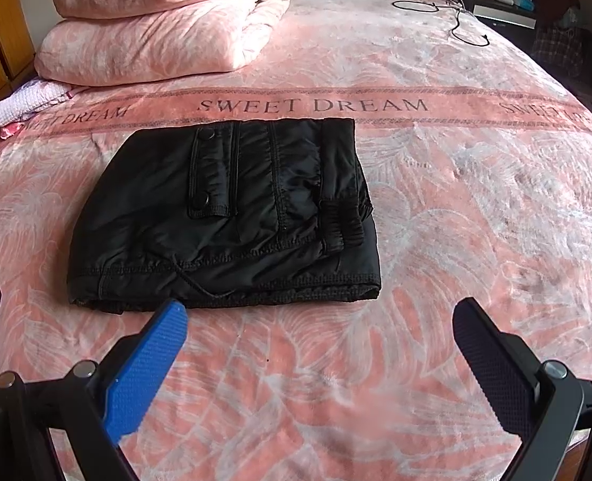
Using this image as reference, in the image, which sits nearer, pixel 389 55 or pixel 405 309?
pixel 405 309

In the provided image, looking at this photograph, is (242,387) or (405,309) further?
(405,309)

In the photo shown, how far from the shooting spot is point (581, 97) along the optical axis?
129.2cm

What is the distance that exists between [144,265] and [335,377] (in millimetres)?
198

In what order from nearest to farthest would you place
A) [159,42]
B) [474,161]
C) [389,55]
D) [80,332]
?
[80,332] < [474,161] < [159,42] < [389,55]

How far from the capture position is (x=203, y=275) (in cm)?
26.7

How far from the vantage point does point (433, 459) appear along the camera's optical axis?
0.685ft

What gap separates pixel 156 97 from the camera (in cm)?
58.4

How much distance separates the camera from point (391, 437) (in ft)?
0.752

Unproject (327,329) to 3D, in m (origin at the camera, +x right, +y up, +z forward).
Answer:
(0.029, -0.085, 0.301)

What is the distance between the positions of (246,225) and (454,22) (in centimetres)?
106.5

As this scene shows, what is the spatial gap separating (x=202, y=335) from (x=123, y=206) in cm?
15.5

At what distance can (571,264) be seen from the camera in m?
0.298

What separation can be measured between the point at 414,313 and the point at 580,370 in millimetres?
206

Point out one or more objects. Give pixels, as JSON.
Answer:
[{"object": "black cable", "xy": [455, 23]}]

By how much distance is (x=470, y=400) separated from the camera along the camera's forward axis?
236 mm

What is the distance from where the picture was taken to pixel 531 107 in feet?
1.668

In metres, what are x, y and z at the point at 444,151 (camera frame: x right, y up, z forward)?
(0.219, 0.130, 0.432)
